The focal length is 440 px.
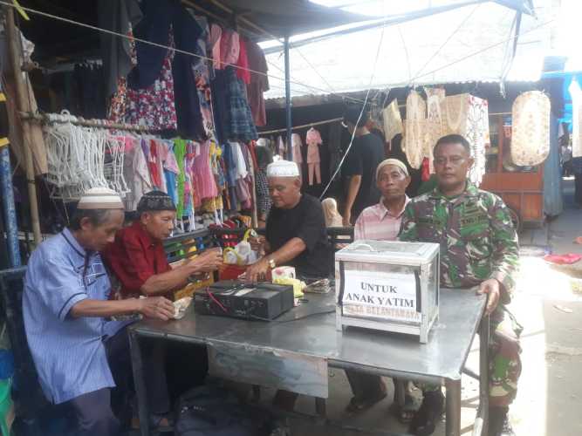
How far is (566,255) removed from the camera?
6918 millimetres

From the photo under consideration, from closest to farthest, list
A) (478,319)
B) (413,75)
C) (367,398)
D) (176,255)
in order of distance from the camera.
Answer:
(478,319), (367,398), (176,255), (413,75)

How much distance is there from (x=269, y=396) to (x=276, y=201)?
141 centimetres

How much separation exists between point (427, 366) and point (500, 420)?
4.49ft

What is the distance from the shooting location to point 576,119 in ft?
21.8

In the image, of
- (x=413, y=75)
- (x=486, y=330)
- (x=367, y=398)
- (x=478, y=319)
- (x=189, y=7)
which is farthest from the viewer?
(x=413, y=75)

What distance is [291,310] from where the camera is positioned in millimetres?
2160

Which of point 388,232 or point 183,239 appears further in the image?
point 183,239

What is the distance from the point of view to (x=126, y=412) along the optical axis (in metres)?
2.58

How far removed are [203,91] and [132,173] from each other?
1.41 m

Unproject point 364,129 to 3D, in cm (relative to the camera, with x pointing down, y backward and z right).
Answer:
(-115, -573, 95)

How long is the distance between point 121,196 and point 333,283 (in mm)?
2023

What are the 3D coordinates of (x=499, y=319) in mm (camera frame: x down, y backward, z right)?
(567, -2459, 1162)

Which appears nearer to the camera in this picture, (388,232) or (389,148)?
(388,232)

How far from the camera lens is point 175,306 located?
7.11 ft

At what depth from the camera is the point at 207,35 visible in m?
4.54

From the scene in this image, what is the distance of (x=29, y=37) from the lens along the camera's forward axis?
5.07 meters

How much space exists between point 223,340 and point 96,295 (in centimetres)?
93

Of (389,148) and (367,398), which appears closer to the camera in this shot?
(367,398)

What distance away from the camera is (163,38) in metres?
4.04

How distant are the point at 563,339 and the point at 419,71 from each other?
4441 mm

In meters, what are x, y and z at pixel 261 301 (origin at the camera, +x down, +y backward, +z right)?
(0.38, -2.01, -0.14)

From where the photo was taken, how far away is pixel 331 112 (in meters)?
8.81
